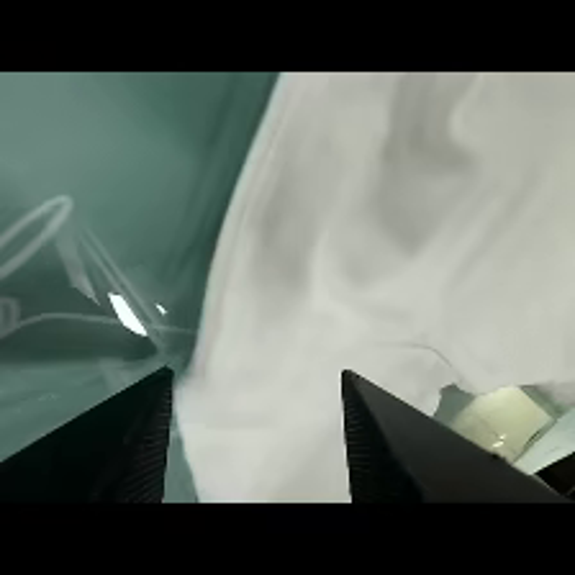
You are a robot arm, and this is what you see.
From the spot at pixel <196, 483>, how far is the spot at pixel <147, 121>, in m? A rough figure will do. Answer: 0.17 meters
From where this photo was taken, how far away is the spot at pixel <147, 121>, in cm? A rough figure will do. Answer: 13 centimeters
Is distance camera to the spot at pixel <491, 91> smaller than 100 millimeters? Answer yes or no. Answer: no
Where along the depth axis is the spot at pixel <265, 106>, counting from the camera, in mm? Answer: 142 millimeters
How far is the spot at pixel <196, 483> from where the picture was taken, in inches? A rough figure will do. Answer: 10 inches
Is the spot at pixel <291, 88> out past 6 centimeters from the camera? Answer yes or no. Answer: yes
